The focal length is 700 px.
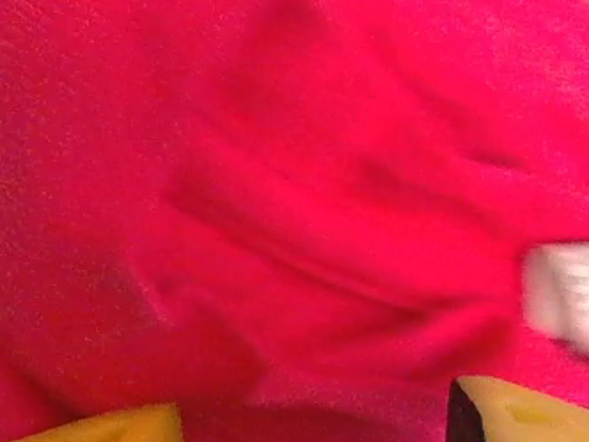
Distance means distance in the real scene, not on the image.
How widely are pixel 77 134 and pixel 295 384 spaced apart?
4.8 centimetres

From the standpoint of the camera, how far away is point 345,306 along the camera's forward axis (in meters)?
0.110

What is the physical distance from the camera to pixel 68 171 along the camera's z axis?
0.092 metres

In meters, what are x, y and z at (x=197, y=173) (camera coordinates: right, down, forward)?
(-0.013, -0.007, 0.097)

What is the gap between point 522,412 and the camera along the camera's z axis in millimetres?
83

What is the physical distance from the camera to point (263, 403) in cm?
10.6

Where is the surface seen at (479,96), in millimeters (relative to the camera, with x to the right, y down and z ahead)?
(32, -22, 119)

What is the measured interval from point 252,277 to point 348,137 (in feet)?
0.084

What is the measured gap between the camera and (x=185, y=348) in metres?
0.099

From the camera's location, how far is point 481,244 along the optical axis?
116mm

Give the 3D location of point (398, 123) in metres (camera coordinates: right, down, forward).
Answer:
(0.016, -0.016, 0.110)

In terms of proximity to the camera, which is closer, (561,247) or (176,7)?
(176,7)

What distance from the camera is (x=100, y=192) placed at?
9.3cm

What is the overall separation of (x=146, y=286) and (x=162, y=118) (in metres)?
0.023

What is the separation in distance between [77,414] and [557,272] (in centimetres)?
7.8

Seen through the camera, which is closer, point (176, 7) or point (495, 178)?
point (176, 7)

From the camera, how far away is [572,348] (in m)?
0.117

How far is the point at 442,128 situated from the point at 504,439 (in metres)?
0.055

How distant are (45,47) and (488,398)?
0.071m

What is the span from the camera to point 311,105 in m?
0.104

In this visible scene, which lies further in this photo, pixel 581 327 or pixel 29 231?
pixel 581 327
